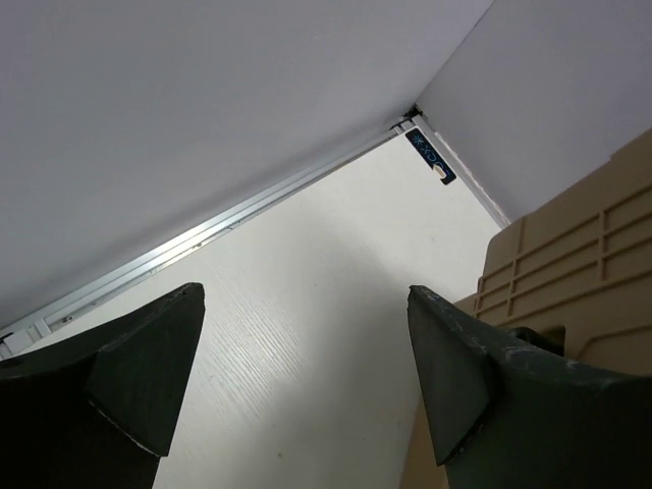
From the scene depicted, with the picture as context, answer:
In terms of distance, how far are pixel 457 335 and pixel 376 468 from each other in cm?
44.6

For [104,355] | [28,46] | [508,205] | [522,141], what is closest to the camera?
[104,355]

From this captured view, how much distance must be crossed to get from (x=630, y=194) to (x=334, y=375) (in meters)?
0.36

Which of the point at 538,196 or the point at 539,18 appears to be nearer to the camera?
the point at 539,18

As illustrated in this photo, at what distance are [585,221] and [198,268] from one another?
1.305 feet

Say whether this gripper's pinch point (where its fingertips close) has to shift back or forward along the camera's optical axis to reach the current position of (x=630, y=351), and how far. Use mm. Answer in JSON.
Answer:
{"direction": "forward", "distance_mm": 33}

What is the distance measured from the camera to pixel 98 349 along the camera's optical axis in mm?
84

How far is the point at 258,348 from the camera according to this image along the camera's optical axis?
1.565 feet

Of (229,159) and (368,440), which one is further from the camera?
(368,440)

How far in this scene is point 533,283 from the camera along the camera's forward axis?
282mm

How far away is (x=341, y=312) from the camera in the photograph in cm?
52.6

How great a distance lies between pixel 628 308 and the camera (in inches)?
7.66

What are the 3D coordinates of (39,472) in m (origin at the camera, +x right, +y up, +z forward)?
(-0.047, -0.038, 0.067)

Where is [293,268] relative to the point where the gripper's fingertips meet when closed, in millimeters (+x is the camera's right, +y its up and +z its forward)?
(-27, -10, 377)

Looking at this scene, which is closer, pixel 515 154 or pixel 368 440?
pixel 368 440

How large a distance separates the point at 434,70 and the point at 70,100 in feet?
1.80

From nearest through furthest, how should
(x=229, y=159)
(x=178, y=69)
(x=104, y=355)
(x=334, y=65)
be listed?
(x=104, y=355)
(x=178, y=69)
(x=334, y=65)
(x=229, y=159)

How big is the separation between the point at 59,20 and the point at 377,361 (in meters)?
0.46

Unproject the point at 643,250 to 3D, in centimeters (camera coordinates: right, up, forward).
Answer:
(16.6, -0.1, 20.1)

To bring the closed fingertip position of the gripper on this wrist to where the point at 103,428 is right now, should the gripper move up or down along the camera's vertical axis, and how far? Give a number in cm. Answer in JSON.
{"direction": "down", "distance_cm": 2.0}

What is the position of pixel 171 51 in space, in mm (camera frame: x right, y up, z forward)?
(-93, 125, 251)

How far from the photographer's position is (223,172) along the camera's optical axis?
45.9cm

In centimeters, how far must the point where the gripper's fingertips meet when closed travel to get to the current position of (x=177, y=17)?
18.9

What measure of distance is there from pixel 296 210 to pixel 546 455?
20.02 inches

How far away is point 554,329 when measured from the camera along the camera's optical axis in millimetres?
240

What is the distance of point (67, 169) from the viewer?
0.28 meters

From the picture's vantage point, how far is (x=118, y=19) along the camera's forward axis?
209 millimetres
